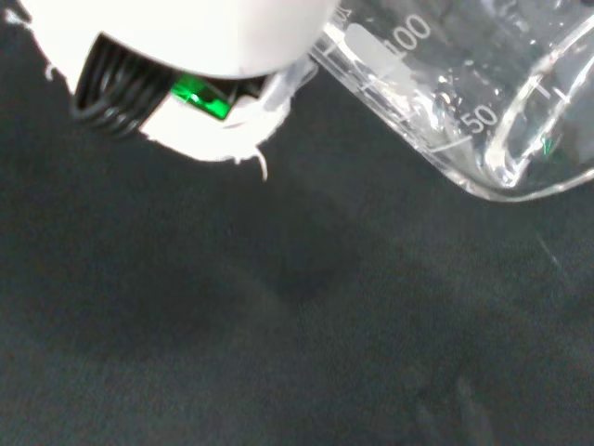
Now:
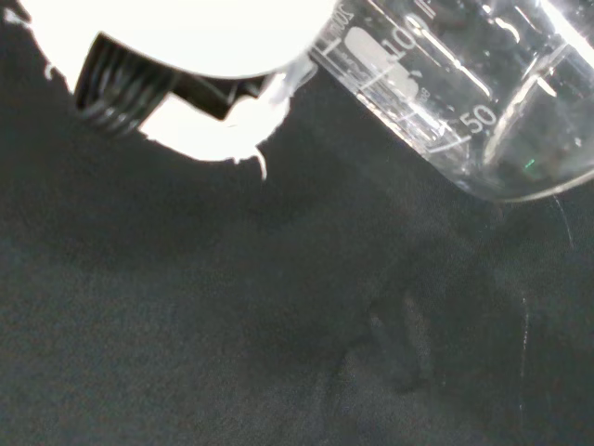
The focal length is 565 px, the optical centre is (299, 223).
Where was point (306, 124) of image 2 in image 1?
[325, 194]
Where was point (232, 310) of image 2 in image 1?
[252, 403]
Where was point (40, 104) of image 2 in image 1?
[63, 197]
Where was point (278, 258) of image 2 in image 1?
[302, 341]
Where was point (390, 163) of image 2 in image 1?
[422, 228]
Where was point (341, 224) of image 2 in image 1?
[371, 299]
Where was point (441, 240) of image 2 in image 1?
[495, 313]
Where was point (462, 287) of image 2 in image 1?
[531, 370]
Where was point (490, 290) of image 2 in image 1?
[568, 373]
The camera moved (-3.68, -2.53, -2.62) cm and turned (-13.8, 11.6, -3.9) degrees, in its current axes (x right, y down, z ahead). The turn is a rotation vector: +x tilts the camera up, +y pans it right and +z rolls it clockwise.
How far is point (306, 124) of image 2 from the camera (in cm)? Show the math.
Match in image 1: (325, 194)
Lens distortion: small
Corrected for the turn = (325, 194) rotated by (13.8, -11.6, 3.9) degrees = (215, 49)
Shift in x = 215 - 306 = -91 px
Pixels from centre = 215 - 299 = -84 px
Depth = (focal length · move right - pixels from centre · move ahead) / shift = (565 · (-3.68) - (-84) · (-2.62)) / (-91) = (-2079.2 - 220.08) / (-91) = -2299.28 / (-91) = 25.3 cm
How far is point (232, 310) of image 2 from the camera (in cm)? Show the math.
Match in image 1: (252, 403)
Lens distortion: small
Corrected for the turn = (252, 403) rotated by (13.8, -11.6, 3.9) degrees = (130, 258)
Shift in x = 130 - 232 = -102 px
Pixels from centre = 130 - 299 = -169 px
Depth = (focal length · move right - pixels from centre · move ahead) / shift = (565 · (-3.68) - (-169) · (-2.62)) / (-102) = (-2079.2 - 442.78) / (-102) = -2521.98 / (-102) = 24.7 cm
